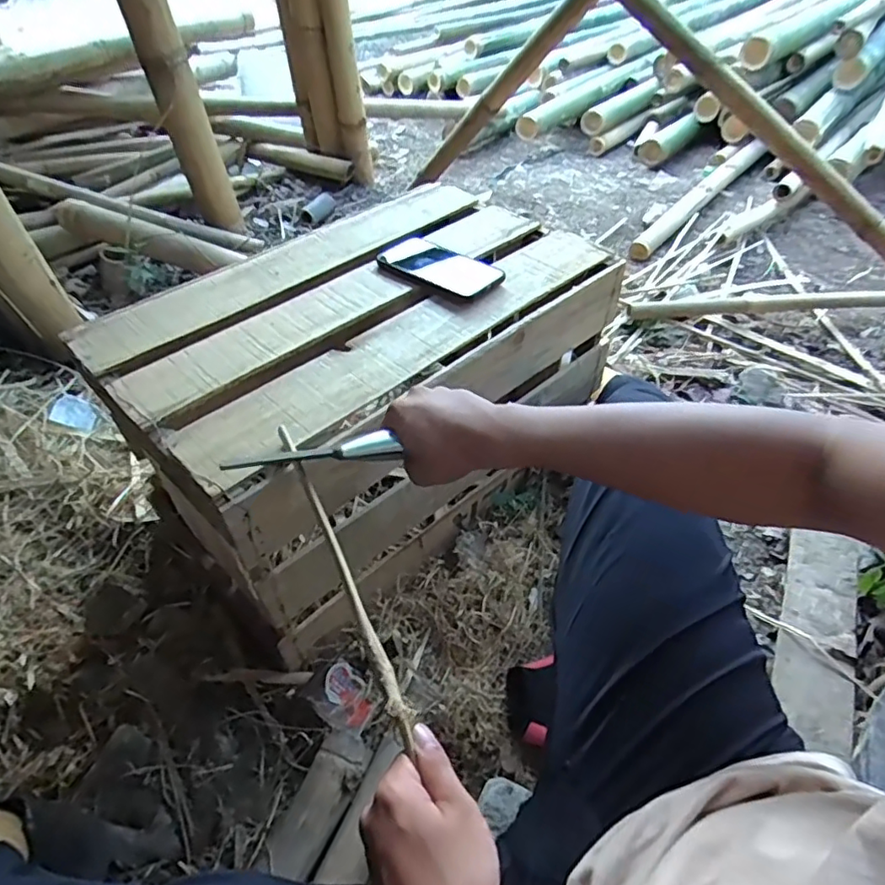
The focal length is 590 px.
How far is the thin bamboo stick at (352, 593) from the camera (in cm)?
46.0
